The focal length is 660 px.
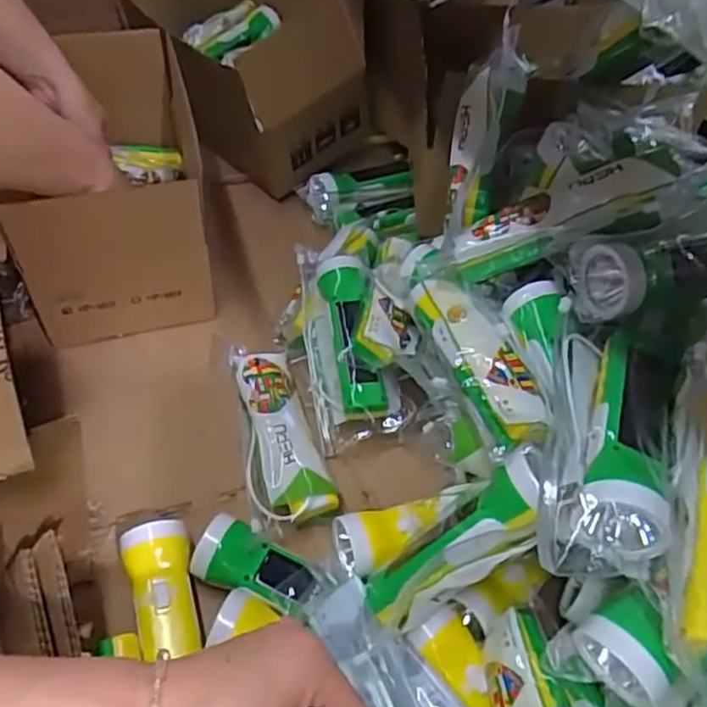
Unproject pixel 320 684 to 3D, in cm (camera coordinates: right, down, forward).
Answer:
(-1.6, 15.6, 31.3)

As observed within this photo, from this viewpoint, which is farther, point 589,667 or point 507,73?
point 507,73

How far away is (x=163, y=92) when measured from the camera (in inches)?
28.34

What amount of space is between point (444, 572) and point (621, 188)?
11.53 inches

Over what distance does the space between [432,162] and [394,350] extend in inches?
8.51

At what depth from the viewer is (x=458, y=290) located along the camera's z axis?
1.747ft

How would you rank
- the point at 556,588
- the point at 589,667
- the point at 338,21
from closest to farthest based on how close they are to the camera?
the point at 589,667
the point at 556,588
the point at 338,21

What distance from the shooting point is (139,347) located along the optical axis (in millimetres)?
712

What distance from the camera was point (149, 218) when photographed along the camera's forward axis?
58.7 cm

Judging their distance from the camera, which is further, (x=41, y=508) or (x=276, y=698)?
(x=41, y=508)

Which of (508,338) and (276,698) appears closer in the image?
(276,698)

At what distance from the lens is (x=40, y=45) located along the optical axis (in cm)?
65.6

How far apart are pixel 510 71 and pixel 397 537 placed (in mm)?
383

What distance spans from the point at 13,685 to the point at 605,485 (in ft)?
1.010

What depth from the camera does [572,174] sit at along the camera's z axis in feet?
1.629

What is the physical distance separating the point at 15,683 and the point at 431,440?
388 millimetres

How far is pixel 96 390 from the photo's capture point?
0.734 meters

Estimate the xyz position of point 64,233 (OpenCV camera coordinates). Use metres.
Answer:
(-0.256, -0.106, 0.579)

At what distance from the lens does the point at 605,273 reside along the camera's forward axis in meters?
0.457

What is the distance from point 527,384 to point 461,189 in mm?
198

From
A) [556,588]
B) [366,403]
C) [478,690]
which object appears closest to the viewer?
[478,690]

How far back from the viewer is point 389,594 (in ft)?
1.549

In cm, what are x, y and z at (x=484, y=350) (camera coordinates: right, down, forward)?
(9.7, -0.2, 49.3)
